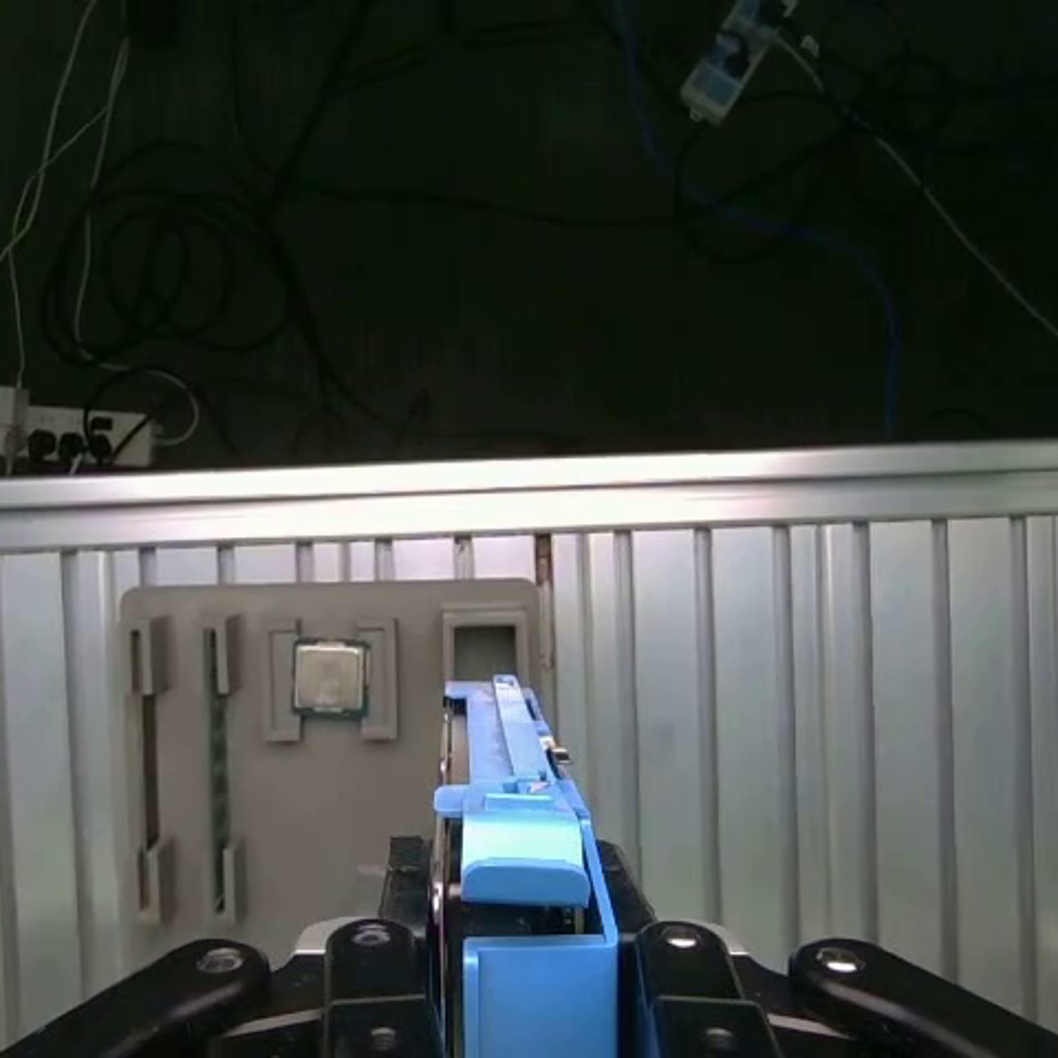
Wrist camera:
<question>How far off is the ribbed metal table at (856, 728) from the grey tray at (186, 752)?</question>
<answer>Around 33.6cm, point to point.</answer>
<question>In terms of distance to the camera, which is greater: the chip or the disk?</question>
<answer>It's the chip.</answer>
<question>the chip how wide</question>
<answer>I'd put it at 3.5cm.</answer>
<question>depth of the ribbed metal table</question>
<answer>Depth: 43.9cm.</answer>
